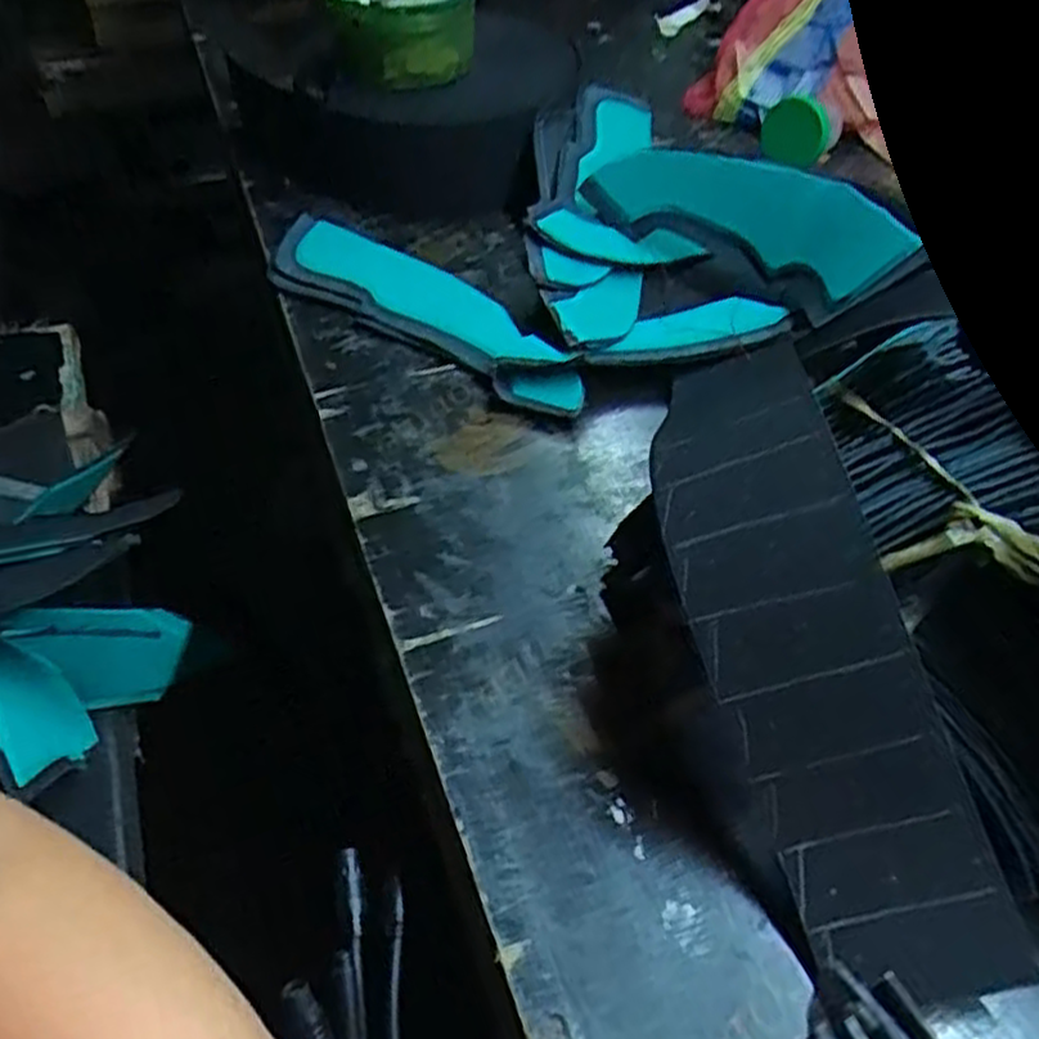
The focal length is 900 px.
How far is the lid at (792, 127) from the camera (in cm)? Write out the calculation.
Endpoints: (796, 95), (796, 168)
Actual span ≈ 5.3 cm
Span in the image = 168 − 95 = 73 px
Depth = focal length × actual span ÷ span in the image = 900 × 5.3 ÷ 73 = 65.3 cm
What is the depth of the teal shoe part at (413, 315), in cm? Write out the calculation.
Endpoints: (282, 240), (585, 396)
Actual span ≈ 20.8 cm
Span in the image = √((585 − 282)² + (396 − 240)²) = 341 px
Depth = focal length × actual span ÷ span in the image = 900 × 20.8 ÷ 341 = 54.9 cm
